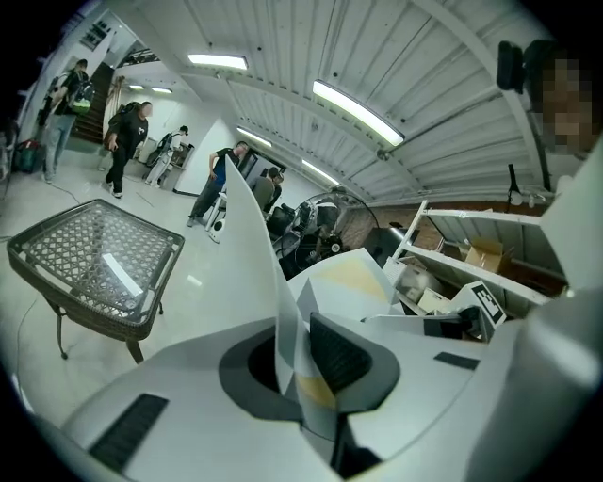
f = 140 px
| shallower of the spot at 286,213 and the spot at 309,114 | The spot at 309,114. |
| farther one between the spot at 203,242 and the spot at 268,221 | The spot at 268,221. |
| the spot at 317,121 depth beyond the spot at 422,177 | 0.30 metres. |
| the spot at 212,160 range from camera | 2.04 metres. |
